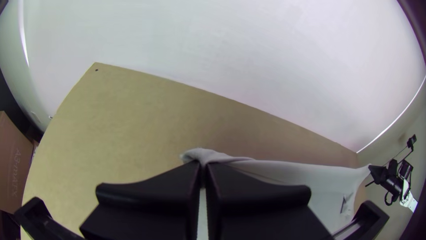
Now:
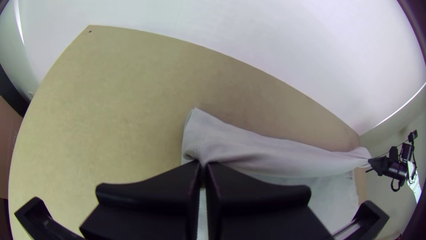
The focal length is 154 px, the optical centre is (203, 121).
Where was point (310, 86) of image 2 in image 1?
[305, 118]
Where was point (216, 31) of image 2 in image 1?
[216, 75]
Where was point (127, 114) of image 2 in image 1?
[139, 161]
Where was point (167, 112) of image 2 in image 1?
[174, 158]
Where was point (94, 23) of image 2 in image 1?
[100, 61]
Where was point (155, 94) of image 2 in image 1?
[162, 142]
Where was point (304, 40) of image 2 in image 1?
[298, 77]
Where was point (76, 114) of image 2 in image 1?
[89, 157]
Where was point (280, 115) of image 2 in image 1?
[275, 152]
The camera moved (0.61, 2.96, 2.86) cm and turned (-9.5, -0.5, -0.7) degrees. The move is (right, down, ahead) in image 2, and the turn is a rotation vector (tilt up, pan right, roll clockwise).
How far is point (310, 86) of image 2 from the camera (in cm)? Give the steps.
Match in image 1: (305, 118)
Lens distortion: too large to triangulate
Estimated depth ≈ 34.7 cm
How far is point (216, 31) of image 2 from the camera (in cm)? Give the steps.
Match in image 1: (216, 75)
Lens distortion: too large to triangulate
Estimated depth ≈ 26.0 cm
